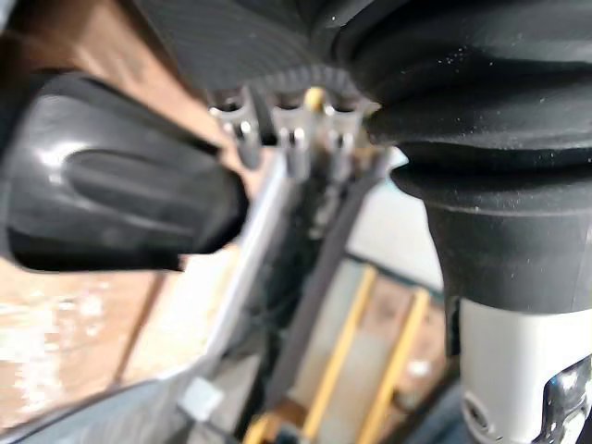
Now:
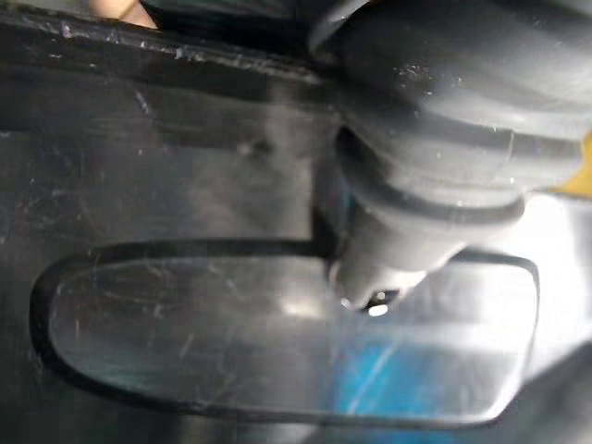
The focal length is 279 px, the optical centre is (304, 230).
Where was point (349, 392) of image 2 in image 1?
out of view
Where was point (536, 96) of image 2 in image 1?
out of view
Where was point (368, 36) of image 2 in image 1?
on the gripper
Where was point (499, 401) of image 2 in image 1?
out of view
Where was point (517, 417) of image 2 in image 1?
out of view
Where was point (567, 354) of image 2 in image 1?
out of view
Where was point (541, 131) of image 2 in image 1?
out of view
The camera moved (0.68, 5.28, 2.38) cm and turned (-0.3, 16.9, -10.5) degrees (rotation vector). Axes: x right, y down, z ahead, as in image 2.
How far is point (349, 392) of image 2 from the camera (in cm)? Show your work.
Same point in image 1: out of view, so can't triangulate
Depth ≈ 12.2 cm
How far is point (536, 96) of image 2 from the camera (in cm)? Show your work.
Same point in image 1: out of view, so can't triangulate
Depth ≈ 5.5 cm
